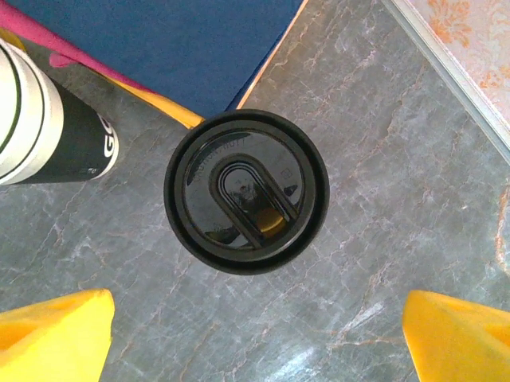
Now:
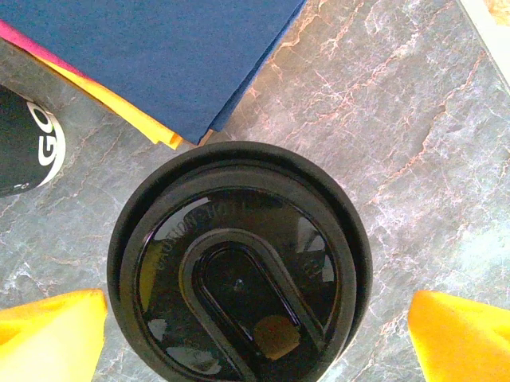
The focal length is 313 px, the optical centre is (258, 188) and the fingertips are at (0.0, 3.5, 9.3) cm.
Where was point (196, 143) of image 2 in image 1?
[216, 116]
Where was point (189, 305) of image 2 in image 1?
[217, 199]
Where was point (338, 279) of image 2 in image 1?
[303, 181]
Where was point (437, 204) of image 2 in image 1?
[404, 175]
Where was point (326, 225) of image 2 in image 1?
[294, 148]
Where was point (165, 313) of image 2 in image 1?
[203, 209]
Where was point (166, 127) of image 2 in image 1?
[196, 114]
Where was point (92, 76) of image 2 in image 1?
[146, 87]
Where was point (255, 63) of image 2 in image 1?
[253, 70]
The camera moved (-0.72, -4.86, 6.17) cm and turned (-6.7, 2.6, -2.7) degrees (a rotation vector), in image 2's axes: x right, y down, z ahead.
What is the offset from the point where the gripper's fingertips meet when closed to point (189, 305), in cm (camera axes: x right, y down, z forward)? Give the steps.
In image 1: (217, 199)
Lens distortion: small
With the camera's turn undone = (217, 199) rotated by (6.7, -2.6, 2.7) degrees = (203, 160)
Shift in y = 160 - 305 = -145 px
Pixels from centre = 160 - 188 = -28 px
Depth = (focal length * move down - pixels from centre * move ahead) / shift = (313 * (-4.86) - (-28) * 6.17) / (-145) = (-1521.18 - (-172.76)) / (-145) = -1348.42 / (-145) = 9.3 cm
Right of the camera = (x - centre x) * depth / focal length = (189 - 258) * 9.3 / 313 = -2.1 cm
Down from the camera = (y - centre y) * depth / focal length = (305 - 188) * 9.3 / 313 = 3.5 cm
From the fingertips = (right, down, depth) - fingertips = (-2.1, 3.5, 9.3) - (0.0, 3.5, 9.3) = (-2.1, 0.0, 0.0) cm
Between the fingers? maybe
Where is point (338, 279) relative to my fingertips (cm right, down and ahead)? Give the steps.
In image 1: (303, 181)
Lens distortion: small
With the camera's turn undone = (303, 181) rotated by (6.7, -2.6, 2.7) degrees = (290, 146)
Shift in y = 146 - 279 = -133 px
Pixels from centre = 146 - 188 = -42 px
Depth = (focal length * move down - pixels from centre * move ahead) / shift = (313 * (-4.86) - (-42) * 6.17) / (-133) = (-1521.18 - (-259.14)) / (-133) = -1262.04 / (-133) = 9.5 cm
Right of the camera = (x - centre x) * depth / focal length = (338 - 258) * 9.5 / 313 = 2.4 cm
Down from the camera = (y - centre y) * depth / focal length = (279 - 188) * 9.5 / 313 = 2.8 cm
From the fingertips = (right, down, depth) - fingertips = (2.4, 2.8, 9.5) - (0.0, 3.5, 9.3) = (2.4, -0.7, 0.2) cm
Between the fingers? maybe
